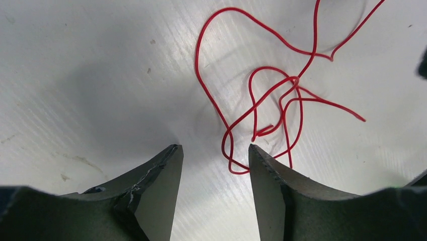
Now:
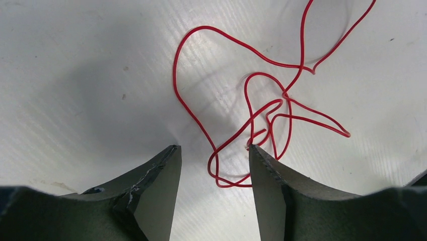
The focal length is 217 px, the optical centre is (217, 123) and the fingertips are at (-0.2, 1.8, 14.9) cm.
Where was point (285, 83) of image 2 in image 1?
[297, 70]
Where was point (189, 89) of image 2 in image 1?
[213, 65]
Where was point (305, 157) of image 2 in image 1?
[321, 143]
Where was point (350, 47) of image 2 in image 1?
[367, 34]
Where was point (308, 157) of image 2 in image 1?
[324, 143]
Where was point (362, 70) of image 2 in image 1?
[378, 57]
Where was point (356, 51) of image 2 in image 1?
[373, 38]
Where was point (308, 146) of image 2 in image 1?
[324, 132]
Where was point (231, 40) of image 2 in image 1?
[254, 22]
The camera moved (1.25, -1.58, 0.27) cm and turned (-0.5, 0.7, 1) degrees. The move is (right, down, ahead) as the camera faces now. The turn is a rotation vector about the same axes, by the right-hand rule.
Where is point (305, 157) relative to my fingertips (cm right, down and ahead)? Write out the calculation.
In image 1: (321, 143)
Lens distortion: small
Without the rotation = (321, 143) rotated by (0.5, -0.7, -1) degrees = (318, 139)
Shift in y = 139 - 157 = -18 px
Pixels from centre = 139 - 123 = 16 px
Depth = (focal length * move down - pixels from centre * move ahead) / shift = (217 * (-1.58) - 16 * 0.27) / (-18) = (-342.86 - 4.32) / (-18) = -347.18 / (-18) = 19.3 cm
Right of the camera = (x - centre x) * depth / focal length = (305 - 217) * 19.3 / 217 = 7.8 cm
Down from the camera = (y - centre y) * depth / focal length = (157 - 123) * 19.3 / 217 = 3.0 cm
Offset = (right, down, depth) - fingertips = (7.8, 3.0, 19.3) - (-0.2, 1.8, 14.9) = (8.0, 1.2, 4.4) cm
Between the fingers? no
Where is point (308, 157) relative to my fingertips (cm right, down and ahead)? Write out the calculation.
In image 1: (324, 143)
Lens distortion: small
Without the rotation = (324, 143) rotated by (0.5, -0.7, -1) degrees = (321, 139)
Shift in y = 139 - 157 = -18 px
Pixels from centre = 139 - 123 = 16 px
Depth = (focal length * move down - pixels from centre * move ahead) / shift = (217 * (-1.58) - 16 * 0.27) / (-18) = (-342.86 - 4.32) / (-18) = -347.18 / (-18) = 19.3 cm
Right of the camera = (x - centre x) * depth / focal length = (308 - 217) * 19.3 / 217 = 8.1 cm
Down from the camera = (y - centre y) * depth / focal length = (157 - 123) * 19.3 / 217 = 3.0 cm
Offset = (right, down, depth) - fingertips = (8.1, 3.0, 19.3) - (-0.2, 1.8, 14.9) = (8.3, 1.2, 4.4) cm
Between the fingers? no
